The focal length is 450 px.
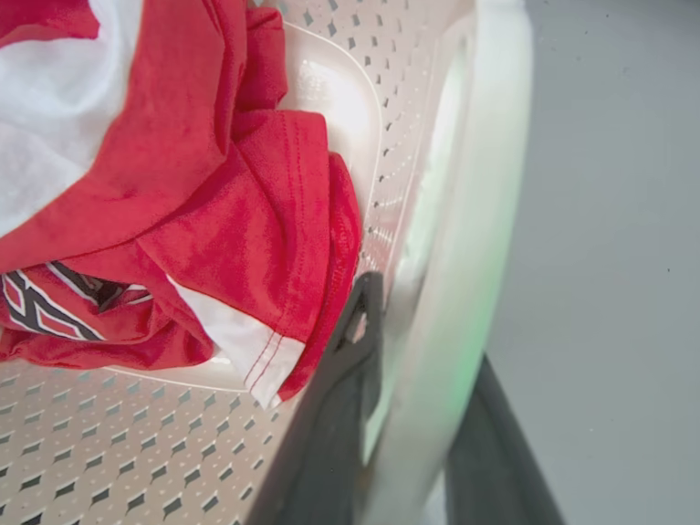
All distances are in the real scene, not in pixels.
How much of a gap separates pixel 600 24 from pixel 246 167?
0.35 m

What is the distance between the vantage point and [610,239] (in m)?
0.38

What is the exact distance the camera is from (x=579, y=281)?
389 mm

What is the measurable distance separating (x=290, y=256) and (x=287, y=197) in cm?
2.6

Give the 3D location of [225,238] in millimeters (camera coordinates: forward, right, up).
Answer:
(196, -52, 10)

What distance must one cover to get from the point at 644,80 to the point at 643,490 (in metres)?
0.35

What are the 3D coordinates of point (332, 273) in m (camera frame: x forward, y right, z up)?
(0.214, -0.008, -0.005)

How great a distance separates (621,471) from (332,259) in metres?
0.31

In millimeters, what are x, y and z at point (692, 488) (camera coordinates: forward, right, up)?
(348, 288, -192)

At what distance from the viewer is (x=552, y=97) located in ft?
1.25

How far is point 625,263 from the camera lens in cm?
38.2

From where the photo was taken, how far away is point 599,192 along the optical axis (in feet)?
1.25

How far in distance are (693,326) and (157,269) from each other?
43.3cm

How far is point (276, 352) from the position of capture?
0.20m

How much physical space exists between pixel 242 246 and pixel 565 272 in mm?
308

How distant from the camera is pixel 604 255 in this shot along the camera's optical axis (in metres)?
0.38

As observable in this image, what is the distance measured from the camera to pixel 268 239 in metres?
0.20

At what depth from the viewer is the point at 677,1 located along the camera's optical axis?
1.174ft
